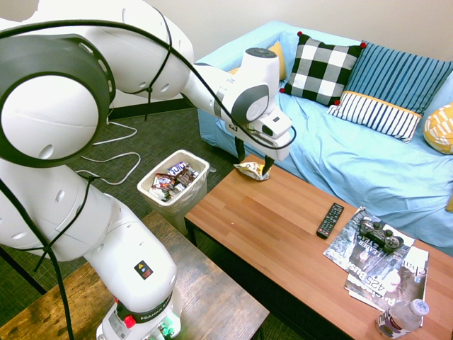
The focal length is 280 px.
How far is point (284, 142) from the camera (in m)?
0.671
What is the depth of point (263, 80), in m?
0.573
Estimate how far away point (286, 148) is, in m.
0.688
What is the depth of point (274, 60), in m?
0.574
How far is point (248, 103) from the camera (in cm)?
54.3
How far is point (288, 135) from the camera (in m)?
0.678
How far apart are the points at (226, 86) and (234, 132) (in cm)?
23.5
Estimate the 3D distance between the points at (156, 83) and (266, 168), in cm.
47.5
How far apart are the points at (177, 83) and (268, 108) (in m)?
0.323
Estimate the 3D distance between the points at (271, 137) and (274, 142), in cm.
1.9
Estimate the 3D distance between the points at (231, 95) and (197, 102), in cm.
9.3
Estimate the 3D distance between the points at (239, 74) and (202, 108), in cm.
10.8
